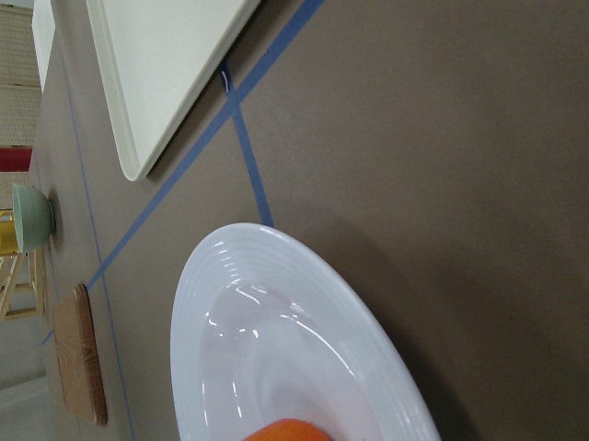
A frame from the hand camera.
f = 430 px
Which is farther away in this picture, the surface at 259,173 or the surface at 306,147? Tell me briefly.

The surface at 259,173 is further.

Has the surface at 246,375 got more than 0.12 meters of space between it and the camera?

yes

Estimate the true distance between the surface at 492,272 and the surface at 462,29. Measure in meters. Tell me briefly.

About 0.08 meters, straight-line.

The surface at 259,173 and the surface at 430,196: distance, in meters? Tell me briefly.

They're about 0.12 meters apart.

